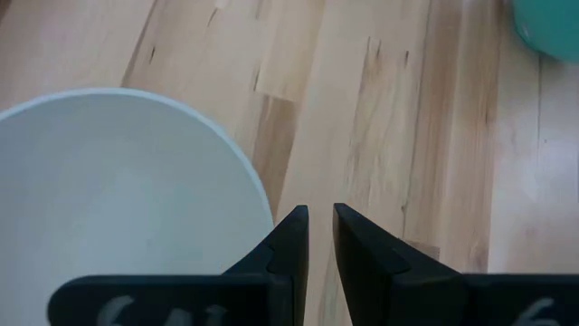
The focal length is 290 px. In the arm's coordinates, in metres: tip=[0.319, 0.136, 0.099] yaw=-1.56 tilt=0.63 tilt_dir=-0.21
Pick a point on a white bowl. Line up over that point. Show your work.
White bowl: at (133, 198)
Going straight down, the gripper lands at: (283, 230)
Gap right in the image ≈ -0.097 m
Gap up in the image ≈ 0.018 m
Image right, in the arm's axes = (cos(yaw), sin(yaw)) = (cos(-1.56), sin(-1.56)) = (0.011, -1.000)
Image up, in the arm's axes = (-sin(yaw), cos(yaw)) = (1.000, 0.011)
Move = gap right * image right + gap up * image up = -0.097 * (0.011, -1.000) + 0.018 * (1.000, 0.011) = (0.017, 0.097) m
Target = tip + move = (0.319, 0.136) + (0.017, 0.097) = (0.336, 0.233) m
Distance to move = sqrt(0.017^2 + 0.097^2) = 0.098 m
Lined up to begin with (within 0.02 m)? 0.098 >= 0.02, so no
